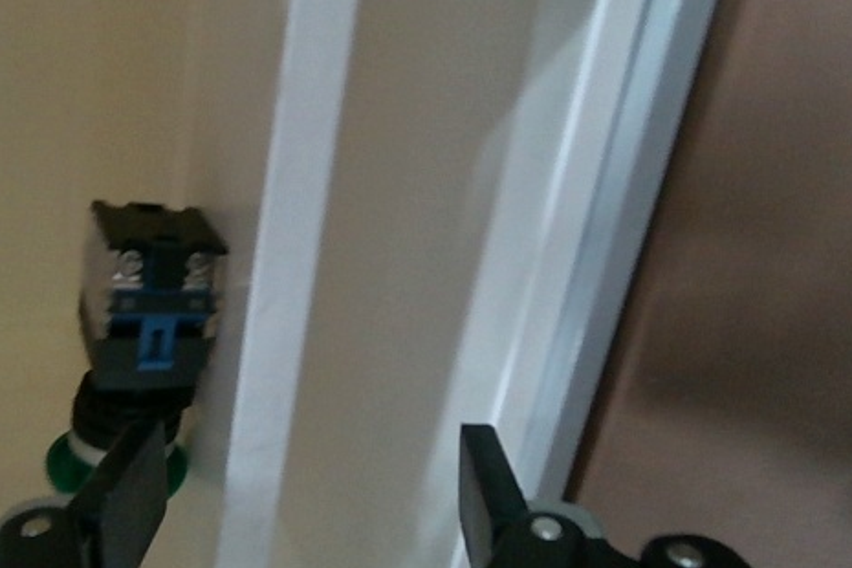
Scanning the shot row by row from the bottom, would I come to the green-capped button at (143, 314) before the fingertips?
No
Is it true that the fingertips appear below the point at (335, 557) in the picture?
No
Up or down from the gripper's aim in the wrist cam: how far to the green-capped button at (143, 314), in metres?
Up 0.036 meters
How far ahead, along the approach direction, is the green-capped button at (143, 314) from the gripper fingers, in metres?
0.013 meters
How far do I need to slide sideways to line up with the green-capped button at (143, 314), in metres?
Left 0.041 meters
